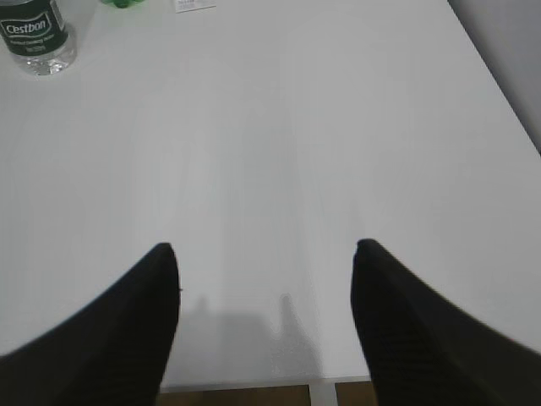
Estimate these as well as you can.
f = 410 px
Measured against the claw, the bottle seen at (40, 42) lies left.
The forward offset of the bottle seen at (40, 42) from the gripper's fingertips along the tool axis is 292 mm.
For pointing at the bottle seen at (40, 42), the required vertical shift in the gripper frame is up.
